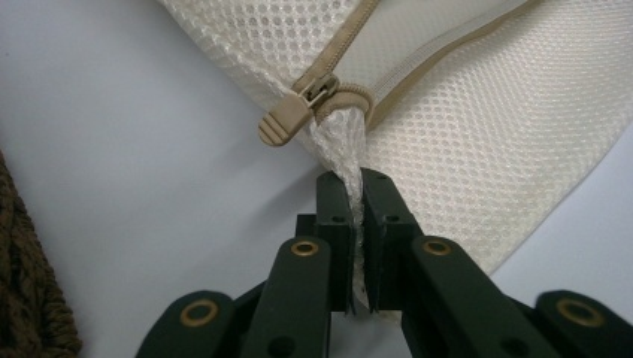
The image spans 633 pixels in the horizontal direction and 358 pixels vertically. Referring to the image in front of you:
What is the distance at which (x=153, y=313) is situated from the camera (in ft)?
0.31

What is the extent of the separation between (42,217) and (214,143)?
6.2cm

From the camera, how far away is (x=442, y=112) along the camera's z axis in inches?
5.10

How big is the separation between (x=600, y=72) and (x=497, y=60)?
0.05 metres

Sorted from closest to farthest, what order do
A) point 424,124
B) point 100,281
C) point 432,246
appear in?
1. point 432,246
2. point 100,281
3. point 424,124

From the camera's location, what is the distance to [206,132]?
0.13 m

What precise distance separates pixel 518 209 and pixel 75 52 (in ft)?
0.67

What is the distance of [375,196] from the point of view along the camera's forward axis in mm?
84

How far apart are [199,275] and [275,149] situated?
0.05 metres

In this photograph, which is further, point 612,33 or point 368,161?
point 612,33

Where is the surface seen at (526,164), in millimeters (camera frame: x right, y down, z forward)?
(79, -5, 120)

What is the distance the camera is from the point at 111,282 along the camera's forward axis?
98mm

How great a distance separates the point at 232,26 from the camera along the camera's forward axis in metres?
0.10

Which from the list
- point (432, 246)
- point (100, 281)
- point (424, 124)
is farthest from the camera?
point (424, 124)

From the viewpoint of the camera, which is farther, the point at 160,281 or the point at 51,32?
the point at 51,32

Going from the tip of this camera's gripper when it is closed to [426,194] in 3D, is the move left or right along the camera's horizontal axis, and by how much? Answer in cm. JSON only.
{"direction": "right", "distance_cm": 2.6}

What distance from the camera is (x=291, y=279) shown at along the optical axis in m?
0.06

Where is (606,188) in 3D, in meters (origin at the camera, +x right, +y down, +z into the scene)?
(0.118, 0.004, 0.130)

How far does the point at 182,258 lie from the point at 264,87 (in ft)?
0.20

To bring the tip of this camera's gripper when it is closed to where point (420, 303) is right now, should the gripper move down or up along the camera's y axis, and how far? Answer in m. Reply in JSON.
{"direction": "down", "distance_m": 0.019}

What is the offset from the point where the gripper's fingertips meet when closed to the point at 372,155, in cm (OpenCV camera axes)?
(0.9, -1.5, 0.1)

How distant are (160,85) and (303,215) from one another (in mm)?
101

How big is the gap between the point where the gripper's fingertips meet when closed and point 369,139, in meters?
0.02

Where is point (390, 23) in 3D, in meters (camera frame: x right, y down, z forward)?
(0.038, -0.078, 0.161)

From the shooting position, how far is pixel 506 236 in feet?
0.33

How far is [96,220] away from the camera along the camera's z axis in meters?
0.11
